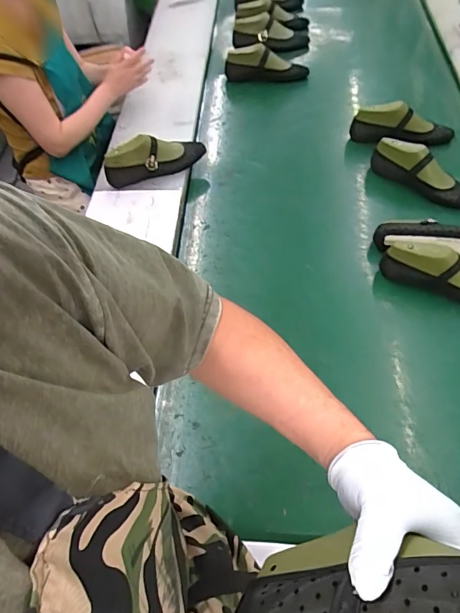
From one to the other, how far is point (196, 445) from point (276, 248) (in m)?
0.54

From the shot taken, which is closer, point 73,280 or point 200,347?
point 73,280

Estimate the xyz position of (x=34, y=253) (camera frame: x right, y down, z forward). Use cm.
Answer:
(-10.5, -2.8, 22.4)

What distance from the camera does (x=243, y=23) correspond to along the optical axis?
181.8 centimetres

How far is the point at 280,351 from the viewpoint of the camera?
0.41 m

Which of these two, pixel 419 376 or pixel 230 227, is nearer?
pixel 419 376

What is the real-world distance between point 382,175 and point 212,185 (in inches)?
19.23

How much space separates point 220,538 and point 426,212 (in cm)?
97.8

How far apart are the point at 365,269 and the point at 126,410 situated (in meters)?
0.87

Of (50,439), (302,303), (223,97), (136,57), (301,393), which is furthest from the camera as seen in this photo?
(223,97)

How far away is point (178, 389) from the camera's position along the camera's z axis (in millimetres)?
852

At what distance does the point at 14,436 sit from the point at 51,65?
56.39 inches

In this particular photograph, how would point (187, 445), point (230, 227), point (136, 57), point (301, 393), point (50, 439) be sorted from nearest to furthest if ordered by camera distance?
1. point (50, 439)
2. point (301, 393)
3. point (187, 445)
4. point (230, 227)
5. point (136, 57)

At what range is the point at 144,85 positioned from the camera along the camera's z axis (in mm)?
1467

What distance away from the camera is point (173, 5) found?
2300mm

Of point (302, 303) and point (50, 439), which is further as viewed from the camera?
point (302, 303)

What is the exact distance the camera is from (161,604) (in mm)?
276

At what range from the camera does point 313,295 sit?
3.206 ft

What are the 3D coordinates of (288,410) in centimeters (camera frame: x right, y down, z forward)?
(5.3, 9.6, 37.6)

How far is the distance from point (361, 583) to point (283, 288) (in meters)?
0.76

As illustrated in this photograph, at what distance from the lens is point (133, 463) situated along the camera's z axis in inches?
11.30

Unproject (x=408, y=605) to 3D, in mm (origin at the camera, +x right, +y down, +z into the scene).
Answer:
(108, 180, 239)

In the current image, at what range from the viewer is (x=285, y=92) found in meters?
1.63
